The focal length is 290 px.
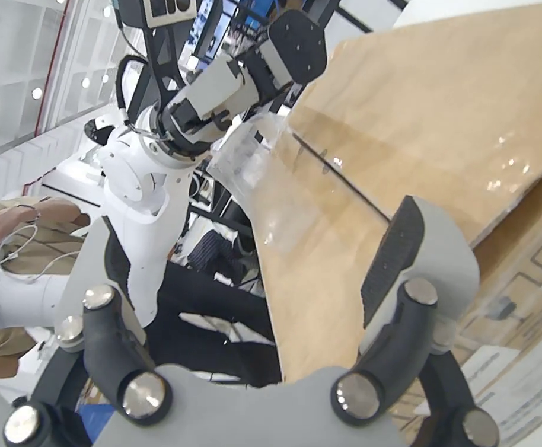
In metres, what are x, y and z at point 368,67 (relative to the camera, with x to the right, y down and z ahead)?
(0.081, -0.128, 0.227)

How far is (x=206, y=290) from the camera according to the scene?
3.259 feet

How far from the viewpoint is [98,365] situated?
2.59 inches

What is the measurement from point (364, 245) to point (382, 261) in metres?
0.073

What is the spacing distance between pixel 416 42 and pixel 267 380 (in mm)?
1049

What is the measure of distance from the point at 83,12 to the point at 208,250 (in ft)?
16.123

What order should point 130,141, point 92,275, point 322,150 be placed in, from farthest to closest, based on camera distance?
point 130,141
point 322,150
point 92,275

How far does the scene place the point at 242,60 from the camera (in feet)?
0.780

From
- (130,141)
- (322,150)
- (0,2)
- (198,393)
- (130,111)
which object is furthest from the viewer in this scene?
(0,2)

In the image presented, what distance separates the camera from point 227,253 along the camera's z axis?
4.877 ft

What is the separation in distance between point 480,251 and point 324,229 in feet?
0.343

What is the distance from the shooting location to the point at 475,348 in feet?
0.413

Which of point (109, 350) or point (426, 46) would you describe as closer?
point (109, 350)

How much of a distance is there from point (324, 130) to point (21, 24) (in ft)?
17.867

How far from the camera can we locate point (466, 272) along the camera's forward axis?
0.259ft

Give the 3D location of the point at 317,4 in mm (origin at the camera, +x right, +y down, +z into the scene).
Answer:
(139, -658, 790)

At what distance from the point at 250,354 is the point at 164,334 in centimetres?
30.5

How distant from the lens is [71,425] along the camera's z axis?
0.223 feet

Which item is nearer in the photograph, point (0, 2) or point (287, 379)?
point (287, 379)

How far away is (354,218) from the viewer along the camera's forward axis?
0.180 m

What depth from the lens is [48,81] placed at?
426.3cm

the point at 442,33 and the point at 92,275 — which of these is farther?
the point at 442,33

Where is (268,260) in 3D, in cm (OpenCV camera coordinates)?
(-0.5, 3.6, 26.8)
